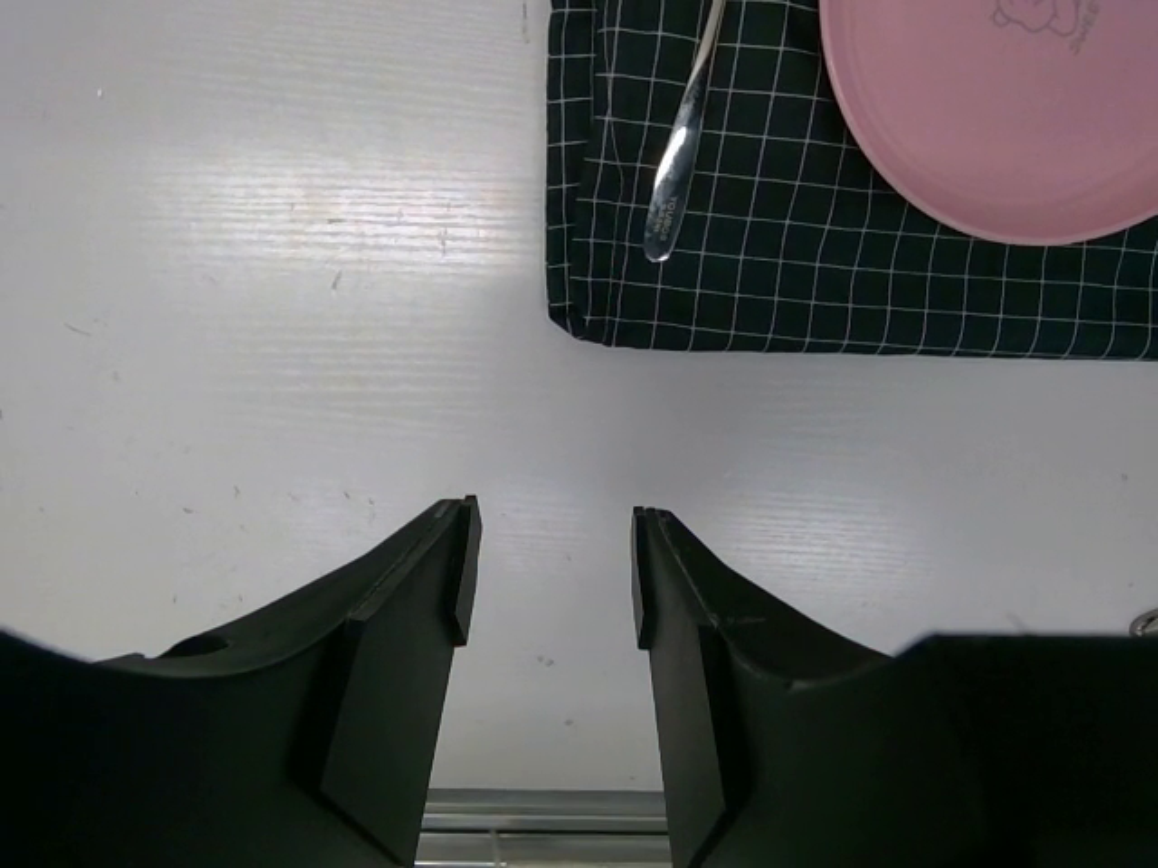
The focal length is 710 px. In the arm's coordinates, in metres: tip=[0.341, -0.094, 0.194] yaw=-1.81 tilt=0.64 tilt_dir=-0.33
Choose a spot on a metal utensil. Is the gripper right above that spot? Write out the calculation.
Metal utensil: at (673, 176)
Where the gripper would land: (541, 379)
Gap right in the picture ≈ 0.056 m
Gap up in the picture ≈ 0.088 m
Picture right, in the arm's axes = (cos(yaw), sin(yaw)) = (cos(-1.81), sin(-1.81)) = (-0.237, -0.972)
Picture up, in the arm's axes = (-sin(yaw), cos(yaw)) = (0.972, -0.237)
Move = gap right × picture right + gap up × picture up = 0.056 × (-0.237, -0.972) + 0.088 × (0.972, -0.237) = (0.072, -0.075) m
New position = tip + move = (0.341, -0.094) + (0.072, -0.075) = (0.413, -0.169) m
Length of the move = √(0.072² + (-0.075)²) = 0.104 m
Lined up (within 0.02 m)? 0.104 ≥ 0.02, so no
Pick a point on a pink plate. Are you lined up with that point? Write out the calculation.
Pink plate: at (1006, 113)
Where the gripper would land: (541, 379)
Gap right in the picture ≈ 0.194 m
Gap up in the picture ≈ 0.115 m
Picture right, in the arm's axes = (cos(yaw), sin(yaw)) = (cos(-1.81), sin(-1.81)) = (-0.237, -0.972)
Picture up, in the arm's axes = (-sin(yaw), cos(yaw)) = (0.972, -0.237)
Move = gap right × picture right + gap up × picture up = 0.194 × (-0.237, -0.972) + 0.115 × (0.972, -0.237) = (0.066, -0.216) m
New position = tip + move = (0.341, -0.094) + (0.066, -0.216) = (0.407, -0.310) m
Length of the move = √(0.066² + (-0.216)²) = 0.226 m
Lined up (within 0.02 m)? 0.226 ≥ 0.02, so no
